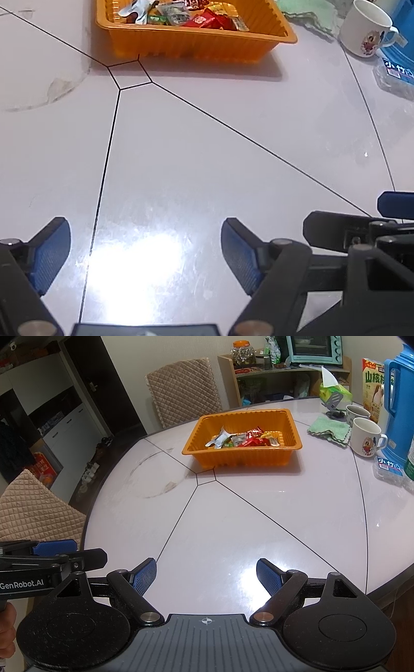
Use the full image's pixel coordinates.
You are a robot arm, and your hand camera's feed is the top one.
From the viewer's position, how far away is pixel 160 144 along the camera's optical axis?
0.418 meters

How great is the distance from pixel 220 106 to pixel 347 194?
20.1 cm

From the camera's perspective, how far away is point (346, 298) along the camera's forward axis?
2.89 inches

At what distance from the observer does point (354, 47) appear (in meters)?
0.625

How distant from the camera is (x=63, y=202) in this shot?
347mm

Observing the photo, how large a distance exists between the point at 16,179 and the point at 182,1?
380mm

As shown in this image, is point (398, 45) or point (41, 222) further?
point (398, 45)

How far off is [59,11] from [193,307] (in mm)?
467

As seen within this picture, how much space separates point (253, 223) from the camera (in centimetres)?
39.2

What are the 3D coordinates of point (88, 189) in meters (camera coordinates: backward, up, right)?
(-0.362, -0.023, -0.119)

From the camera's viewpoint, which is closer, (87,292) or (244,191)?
(87,292)

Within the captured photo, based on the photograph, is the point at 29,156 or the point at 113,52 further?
the point at 113,52

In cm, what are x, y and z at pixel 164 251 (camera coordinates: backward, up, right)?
(-35.0, -8.0, -4.0)

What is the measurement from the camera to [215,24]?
494 mm

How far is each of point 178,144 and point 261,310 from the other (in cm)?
35.9

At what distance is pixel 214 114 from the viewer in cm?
46.3

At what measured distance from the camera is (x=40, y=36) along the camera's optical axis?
1.527 ft
